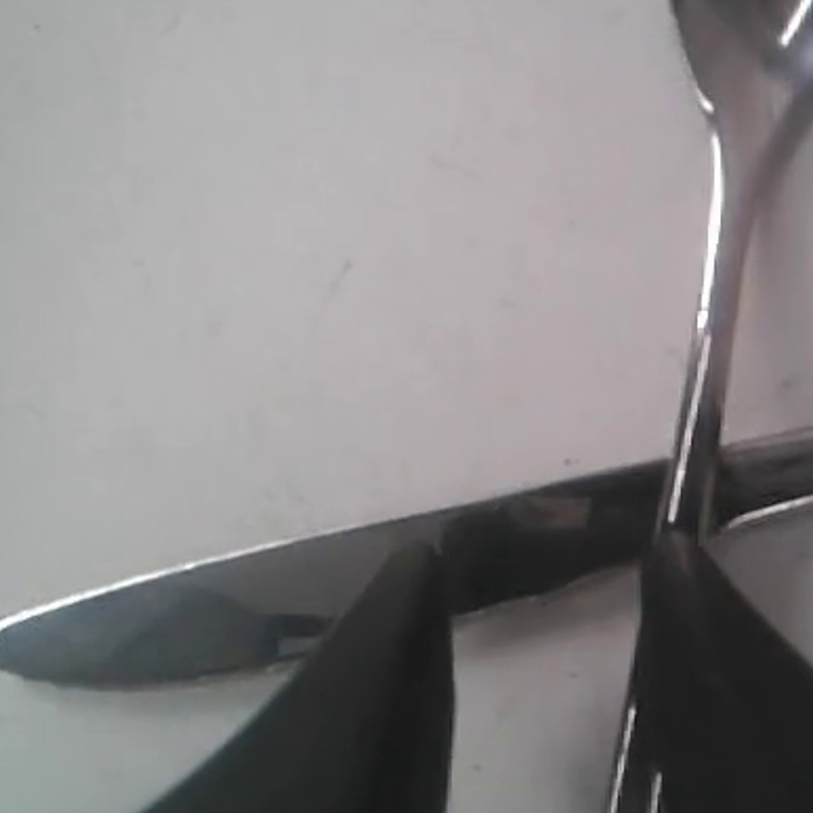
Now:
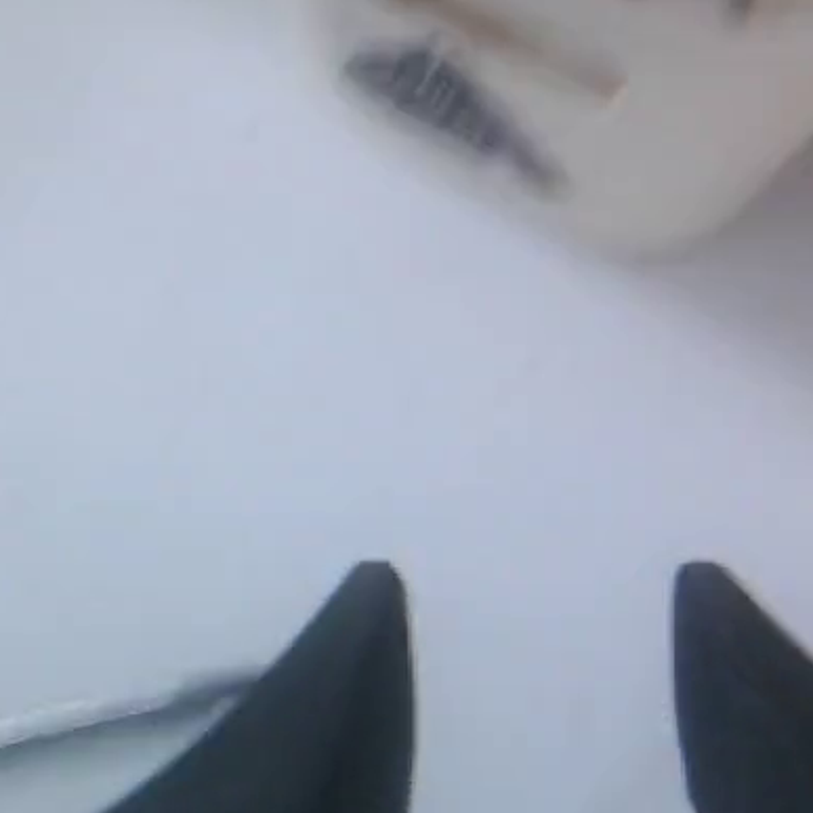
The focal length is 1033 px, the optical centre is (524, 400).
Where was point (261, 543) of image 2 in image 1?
out of view
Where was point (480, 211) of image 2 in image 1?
out of view
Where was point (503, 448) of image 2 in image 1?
out of view
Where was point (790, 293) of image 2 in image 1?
out of view
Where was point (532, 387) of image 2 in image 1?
out of view
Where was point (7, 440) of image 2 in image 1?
out of view
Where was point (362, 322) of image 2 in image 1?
out of view
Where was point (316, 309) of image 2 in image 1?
out of view
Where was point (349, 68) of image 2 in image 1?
out of view
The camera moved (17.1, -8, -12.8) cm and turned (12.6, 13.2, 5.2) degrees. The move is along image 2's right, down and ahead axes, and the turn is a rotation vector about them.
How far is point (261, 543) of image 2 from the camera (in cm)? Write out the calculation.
Match in image 1: out of view, so can't triangulate
Estimated depth ≈ 29.8 cm
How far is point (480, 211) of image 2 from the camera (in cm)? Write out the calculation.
Match in image 1: out of view, so can't triangulate
Estimated depth ≈ 33.8 cm
